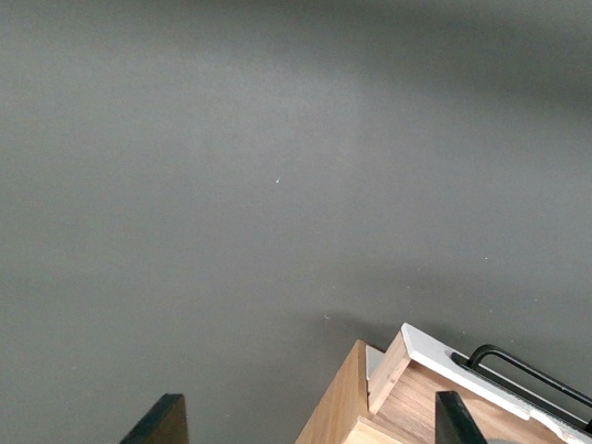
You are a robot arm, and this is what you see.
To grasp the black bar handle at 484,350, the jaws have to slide right.
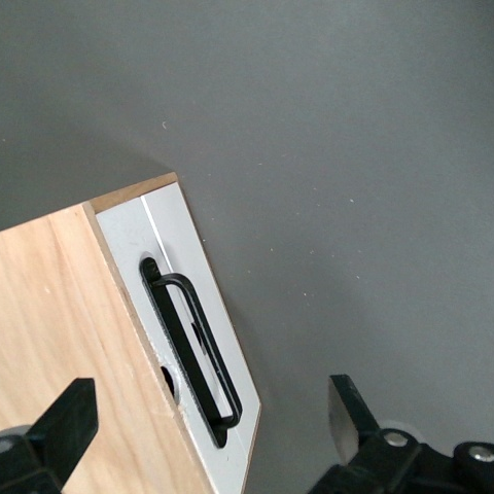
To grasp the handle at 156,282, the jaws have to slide left.
